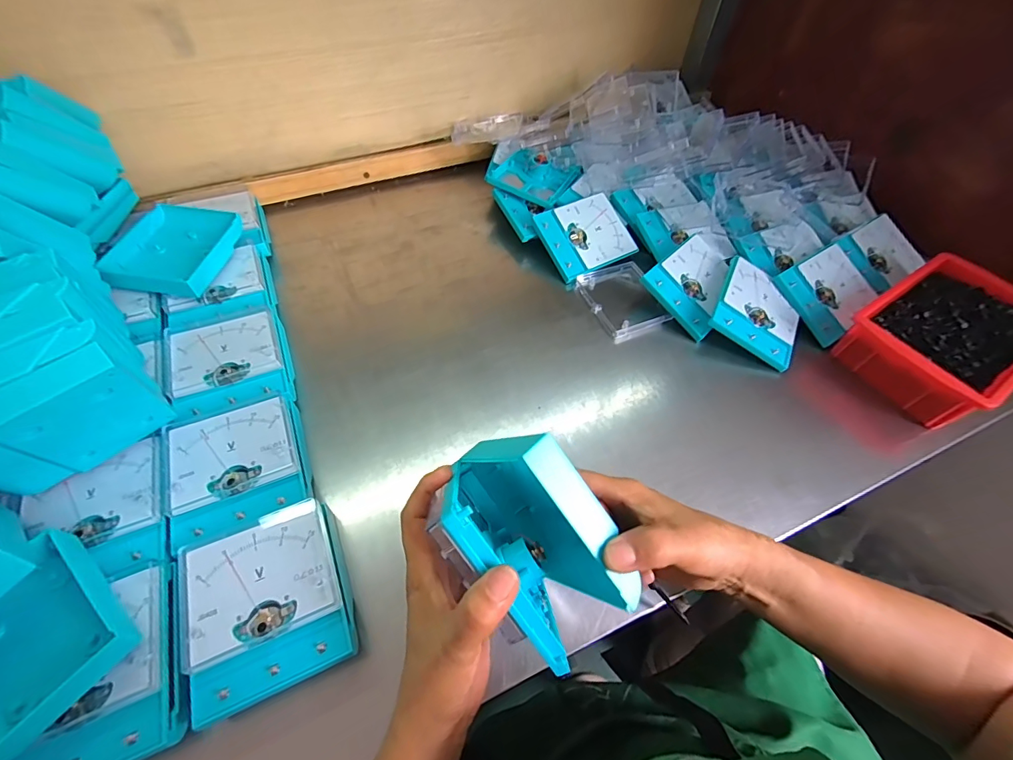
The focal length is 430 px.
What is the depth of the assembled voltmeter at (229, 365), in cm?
43.2
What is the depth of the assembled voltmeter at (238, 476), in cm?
37.5
